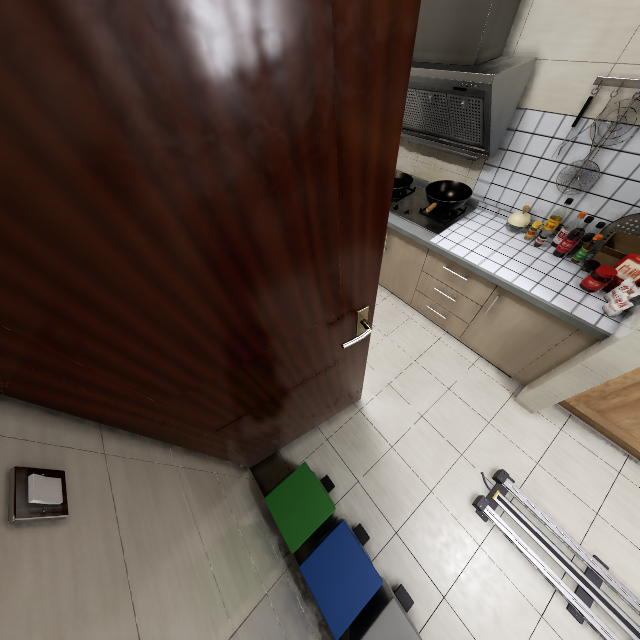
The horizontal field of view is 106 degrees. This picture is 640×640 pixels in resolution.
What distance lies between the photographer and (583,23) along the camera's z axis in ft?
3.520

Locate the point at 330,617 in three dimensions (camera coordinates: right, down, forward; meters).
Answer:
(0.040, 1.123, 0.910)

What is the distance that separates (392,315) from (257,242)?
1880 millimetres

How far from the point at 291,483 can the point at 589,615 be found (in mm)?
1451

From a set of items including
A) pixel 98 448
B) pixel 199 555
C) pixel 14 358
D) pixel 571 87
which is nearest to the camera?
pixel 14 358

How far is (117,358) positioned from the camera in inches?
19.58

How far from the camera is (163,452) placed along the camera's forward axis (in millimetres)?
800

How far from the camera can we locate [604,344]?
3.676ft

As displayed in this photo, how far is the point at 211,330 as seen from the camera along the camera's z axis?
0.572 metres

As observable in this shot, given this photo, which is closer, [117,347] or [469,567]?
[117,347]

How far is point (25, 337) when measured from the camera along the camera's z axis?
0.390 metres

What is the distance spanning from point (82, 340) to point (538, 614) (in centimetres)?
207.4

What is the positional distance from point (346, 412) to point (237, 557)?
1.034 meters

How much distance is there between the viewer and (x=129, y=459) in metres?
0.638

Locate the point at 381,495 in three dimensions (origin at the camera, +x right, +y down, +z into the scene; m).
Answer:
(0.364, 1.038, 1.426)

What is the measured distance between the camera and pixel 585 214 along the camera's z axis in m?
1.338

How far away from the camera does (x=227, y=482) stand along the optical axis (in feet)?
3.658

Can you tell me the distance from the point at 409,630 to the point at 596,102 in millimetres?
2410

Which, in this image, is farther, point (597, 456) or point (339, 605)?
point (597, 456)

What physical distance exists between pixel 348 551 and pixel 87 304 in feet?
4.182

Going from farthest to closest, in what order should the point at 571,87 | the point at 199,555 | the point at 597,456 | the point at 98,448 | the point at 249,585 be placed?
the point at 597,456, the point at 571,87, the point at 249,585, the point at 199,555, the point at 98,448

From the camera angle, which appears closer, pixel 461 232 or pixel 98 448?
pixel 98 448

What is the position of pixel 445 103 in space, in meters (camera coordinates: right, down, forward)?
(0.732, -1.262, 1.405)
